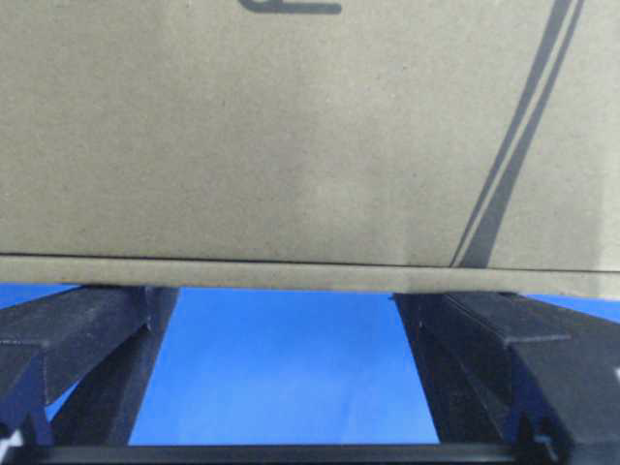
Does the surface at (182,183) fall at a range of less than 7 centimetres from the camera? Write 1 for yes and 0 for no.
0

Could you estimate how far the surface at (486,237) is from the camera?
11.3 centimetres.

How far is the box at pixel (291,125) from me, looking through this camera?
10.8 centimetres.

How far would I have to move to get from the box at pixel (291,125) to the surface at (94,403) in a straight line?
6.5 centimetres.

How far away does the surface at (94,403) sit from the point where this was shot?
11.8 centimetres.

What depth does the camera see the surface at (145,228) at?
11.2 centimetres.

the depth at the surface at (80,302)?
10.4 centimetres.

